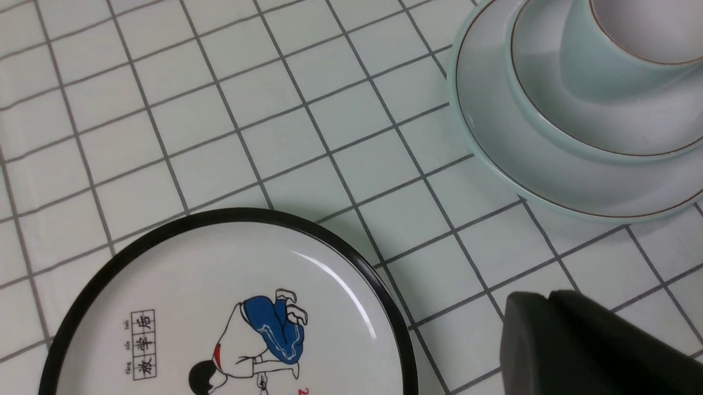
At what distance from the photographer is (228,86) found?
0.332 m

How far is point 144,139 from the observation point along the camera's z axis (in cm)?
31.8

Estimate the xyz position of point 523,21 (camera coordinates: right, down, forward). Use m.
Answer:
(0.102, -0.110, 0.300)

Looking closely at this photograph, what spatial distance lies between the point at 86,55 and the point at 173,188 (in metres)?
0.120

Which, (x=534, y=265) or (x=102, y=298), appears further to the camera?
(x=534, y=265)

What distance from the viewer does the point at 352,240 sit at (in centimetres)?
29.7

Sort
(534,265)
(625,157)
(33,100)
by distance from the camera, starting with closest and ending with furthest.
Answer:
1. (625,157)
2. (534,265)
3. (33,100)

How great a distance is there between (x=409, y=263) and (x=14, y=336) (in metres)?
0.225

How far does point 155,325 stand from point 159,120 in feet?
0.431

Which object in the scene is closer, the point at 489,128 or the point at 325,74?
the point at 489,128

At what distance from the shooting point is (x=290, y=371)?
0.874ft

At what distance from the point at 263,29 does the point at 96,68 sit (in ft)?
0.378

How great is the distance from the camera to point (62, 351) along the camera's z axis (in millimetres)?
254

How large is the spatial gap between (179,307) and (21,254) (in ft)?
0.340

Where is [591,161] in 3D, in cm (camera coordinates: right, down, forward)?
(13.3, -2.4, 27.9)

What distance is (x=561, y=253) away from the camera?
29.5 cm

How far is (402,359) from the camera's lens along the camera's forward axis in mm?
254

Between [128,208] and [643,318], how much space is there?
30.8 cm

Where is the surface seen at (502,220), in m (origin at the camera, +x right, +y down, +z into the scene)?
(0.091, 0.010, 0.302)

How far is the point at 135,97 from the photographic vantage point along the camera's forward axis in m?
0.328

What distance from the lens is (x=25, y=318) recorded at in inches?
11.01

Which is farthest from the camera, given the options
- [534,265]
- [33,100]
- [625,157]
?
[33,100]
